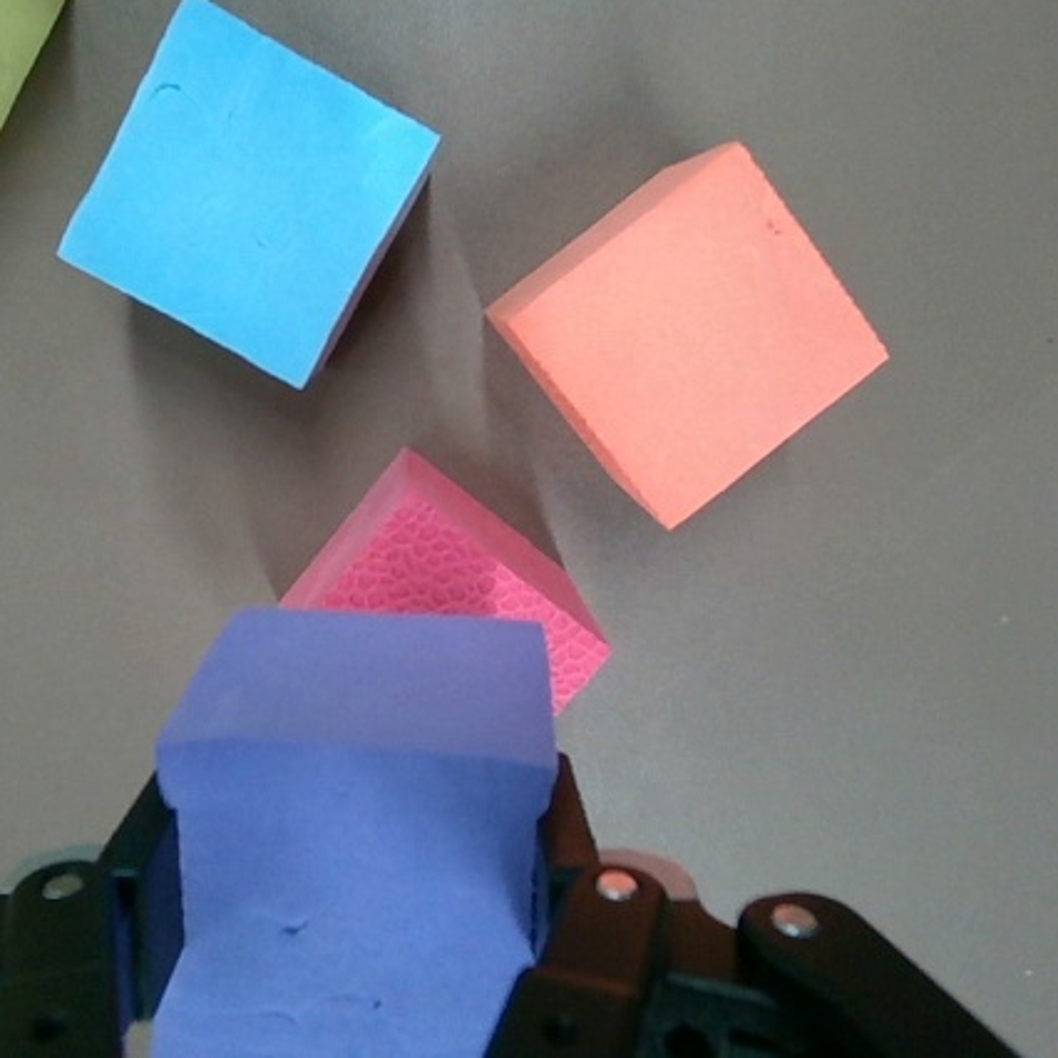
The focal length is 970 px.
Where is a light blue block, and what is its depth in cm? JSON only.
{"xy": [254, 189], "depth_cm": 20.0}
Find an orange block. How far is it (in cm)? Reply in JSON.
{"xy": [691, 331], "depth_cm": 20.7}
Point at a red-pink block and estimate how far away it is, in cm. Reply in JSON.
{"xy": [420, 550], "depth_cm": 21.3}
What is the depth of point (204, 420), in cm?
26.8
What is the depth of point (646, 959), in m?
0.10
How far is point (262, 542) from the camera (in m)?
0.28
